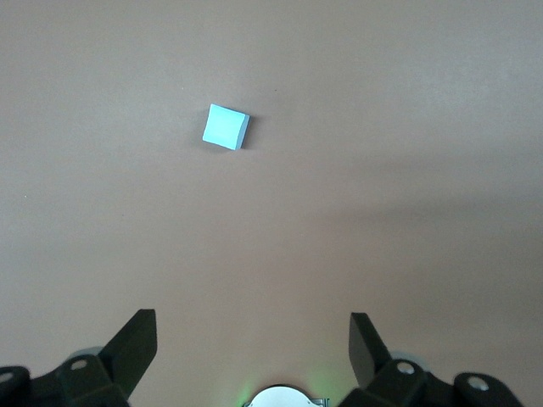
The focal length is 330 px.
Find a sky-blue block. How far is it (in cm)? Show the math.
Position in the image: (226, 125)
Edge pixels: (207, 122), (244, 133)
Span in the image = √((244 − 207)² + (133 − 122)²) = 39 px
Actual span ≈ 6.4 cm
Distance = focal length × actual span / span in the image = 330 × 6.4 / 39 = 54.2 cm
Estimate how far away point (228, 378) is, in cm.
71.5
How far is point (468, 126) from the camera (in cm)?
57.9
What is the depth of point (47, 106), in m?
0.606
